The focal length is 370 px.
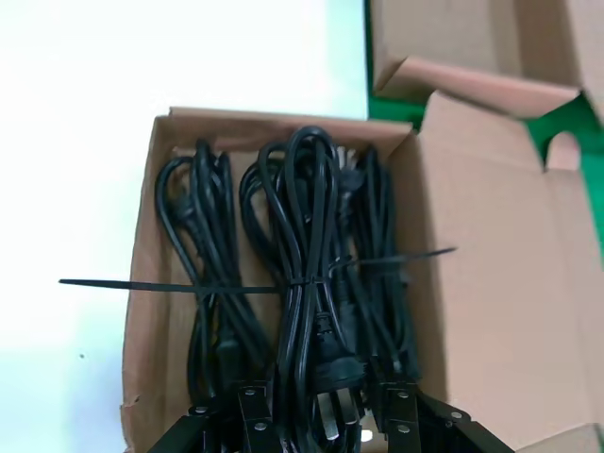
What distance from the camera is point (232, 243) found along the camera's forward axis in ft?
0.832

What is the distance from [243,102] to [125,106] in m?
0.094

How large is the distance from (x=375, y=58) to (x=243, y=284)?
0.231 m

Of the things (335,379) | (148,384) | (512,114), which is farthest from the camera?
(512,114)

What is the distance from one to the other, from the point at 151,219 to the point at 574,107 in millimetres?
403

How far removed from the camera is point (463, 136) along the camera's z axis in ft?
1.016

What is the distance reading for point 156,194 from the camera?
0.807ft

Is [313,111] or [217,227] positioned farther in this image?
[313,111]

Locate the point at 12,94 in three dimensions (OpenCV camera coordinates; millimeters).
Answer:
(-221, -102, 277)

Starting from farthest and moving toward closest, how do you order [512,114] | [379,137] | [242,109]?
[512,114], [242,109], [379,137]

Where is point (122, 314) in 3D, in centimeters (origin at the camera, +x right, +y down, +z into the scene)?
(-12.9, 6.1, 26.1)

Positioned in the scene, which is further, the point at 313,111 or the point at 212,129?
the point at 313,111

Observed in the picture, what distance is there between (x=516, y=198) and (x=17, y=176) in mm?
401

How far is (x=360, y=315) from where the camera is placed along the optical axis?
0.859ft

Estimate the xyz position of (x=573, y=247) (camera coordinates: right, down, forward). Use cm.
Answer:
(25.7, 1.8, 34.9)

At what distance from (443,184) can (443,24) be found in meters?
0.208

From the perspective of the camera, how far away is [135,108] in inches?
11.56

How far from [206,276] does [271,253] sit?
4.9 centimetres

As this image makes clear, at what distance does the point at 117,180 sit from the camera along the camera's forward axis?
27.9 centimetres

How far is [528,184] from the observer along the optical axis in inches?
13.37

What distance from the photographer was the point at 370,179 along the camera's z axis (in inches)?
11.12

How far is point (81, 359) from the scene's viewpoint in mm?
250
